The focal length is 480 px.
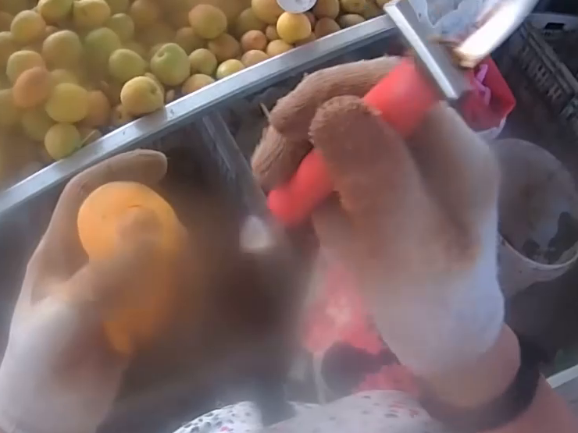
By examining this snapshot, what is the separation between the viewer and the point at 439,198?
159 millimetres

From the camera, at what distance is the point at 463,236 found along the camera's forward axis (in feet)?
0.532

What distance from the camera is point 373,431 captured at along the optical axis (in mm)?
239

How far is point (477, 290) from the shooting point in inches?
6.62

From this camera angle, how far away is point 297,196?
20.3 centimetres

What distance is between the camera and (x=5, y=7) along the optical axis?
582mm
